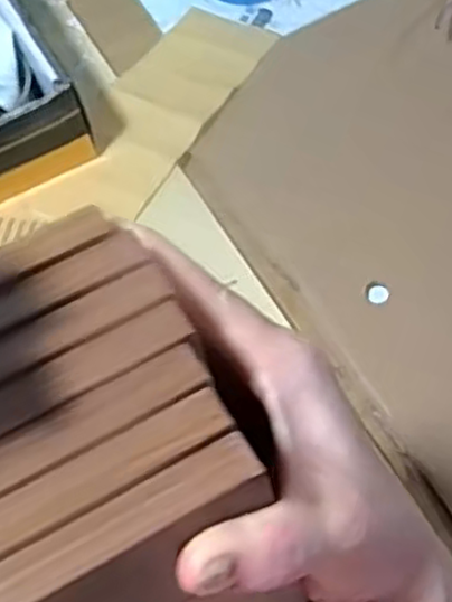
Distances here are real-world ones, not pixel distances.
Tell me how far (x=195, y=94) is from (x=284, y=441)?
57.2cm

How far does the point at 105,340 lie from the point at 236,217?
469mm

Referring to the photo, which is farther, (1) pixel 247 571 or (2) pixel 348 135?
(2) pixel 348 135

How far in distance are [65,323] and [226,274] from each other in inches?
16.69

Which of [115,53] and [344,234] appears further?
[115,53]

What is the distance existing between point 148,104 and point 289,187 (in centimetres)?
16.2

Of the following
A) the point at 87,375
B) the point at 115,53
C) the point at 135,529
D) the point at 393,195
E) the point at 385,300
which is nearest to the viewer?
the point at 135,529

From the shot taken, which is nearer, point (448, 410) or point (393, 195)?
point (448, 410)

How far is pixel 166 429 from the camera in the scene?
22.0cm

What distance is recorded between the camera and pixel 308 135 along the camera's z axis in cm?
74.7

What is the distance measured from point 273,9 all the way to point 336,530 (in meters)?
0.710

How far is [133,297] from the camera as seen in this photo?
0.244m

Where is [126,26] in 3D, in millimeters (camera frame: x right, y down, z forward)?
(-104, -290, 845)

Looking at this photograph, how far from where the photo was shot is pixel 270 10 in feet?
2.735

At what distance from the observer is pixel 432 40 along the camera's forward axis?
79.0 cm

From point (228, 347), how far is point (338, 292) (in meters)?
0.404

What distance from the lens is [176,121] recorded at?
75.1cm

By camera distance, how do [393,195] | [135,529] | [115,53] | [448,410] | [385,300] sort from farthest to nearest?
1. [115,53]
2. [393,195]
3. [385,300]
4. [448,410]
5. [135,529]

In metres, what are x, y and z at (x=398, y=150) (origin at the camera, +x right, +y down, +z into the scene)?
(0.161, -0.140, 0.737)

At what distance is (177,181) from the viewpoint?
2.334 feet

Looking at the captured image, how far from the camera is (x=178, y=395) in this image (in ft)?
0.737

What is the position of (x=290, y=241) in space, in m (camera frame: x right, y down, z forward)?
(0.056, -0.052, 0.687)

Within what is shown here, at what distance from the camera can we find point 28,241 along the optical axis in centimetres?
25.7
